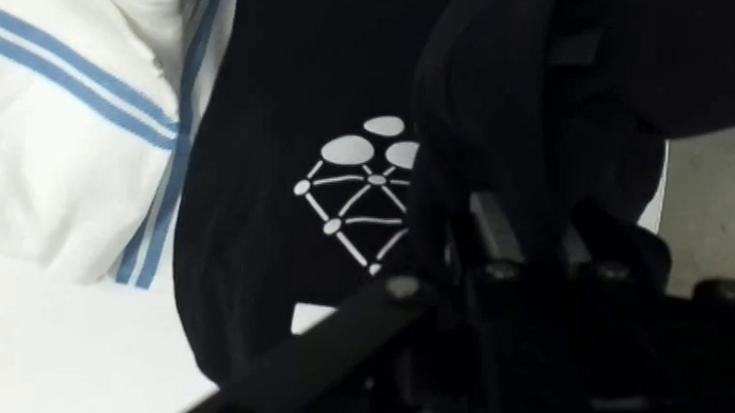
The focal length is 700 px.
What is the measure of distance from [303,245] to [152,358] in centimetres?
32.0

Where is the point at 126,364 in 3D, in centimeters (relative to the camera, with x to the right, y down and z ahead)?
(-17.1, 11.2, 50.9)

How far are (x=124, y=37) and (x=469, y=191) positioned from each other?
0.264 metres

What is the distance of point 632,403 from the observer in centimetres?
10.4

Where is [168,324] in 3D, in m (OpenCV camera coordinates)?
(-0.140, 0.083, 0.500)

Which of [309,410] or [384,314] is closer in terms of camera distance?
[309,410]

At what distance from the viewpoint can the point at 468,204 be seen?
0.170 m

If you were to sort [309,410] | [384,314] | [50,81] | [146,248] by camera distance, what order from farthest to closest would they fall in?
[146,248] > [50,81] > [384,314] > [309,410]

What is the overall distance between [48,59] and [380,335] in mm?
369

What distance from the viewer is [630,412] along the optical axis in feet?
0.325

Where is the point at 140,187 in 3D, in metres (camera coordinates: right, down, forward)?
(-0.139, -0.012, 0.430)

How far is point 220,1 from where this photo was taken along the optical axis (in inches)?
15.41

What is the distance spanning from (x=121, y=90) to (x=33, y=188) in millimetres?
97

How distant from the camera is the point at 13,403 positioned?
0.516m

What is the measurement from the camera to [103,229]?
448 mm

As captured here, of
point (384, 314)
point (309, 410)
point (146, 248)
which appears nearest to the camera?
point (309, 410)

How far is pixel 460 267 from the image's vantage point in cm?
15.1

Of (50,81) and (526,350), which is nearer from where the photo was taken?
(526,350)

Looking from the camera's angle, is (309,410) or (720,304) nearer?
(309,410)

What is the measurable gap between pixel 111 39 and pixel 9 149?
109 millimetres

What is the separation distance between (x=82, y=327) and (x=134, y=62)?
8.55 inches

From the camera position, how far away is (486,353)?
0.101m

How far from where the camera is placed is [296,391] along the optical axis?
0.318ft
